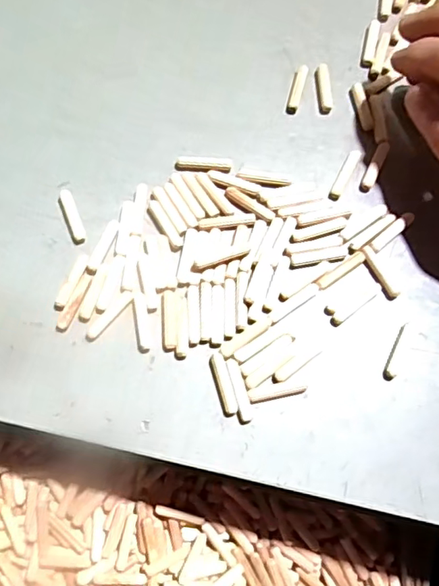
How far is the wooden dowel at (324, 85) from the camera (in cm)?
30.5
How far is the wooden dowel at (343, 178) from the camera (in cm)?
28.9
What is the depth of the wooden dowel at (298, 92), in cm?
30.5
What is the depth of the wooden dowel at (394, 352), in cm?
26.0
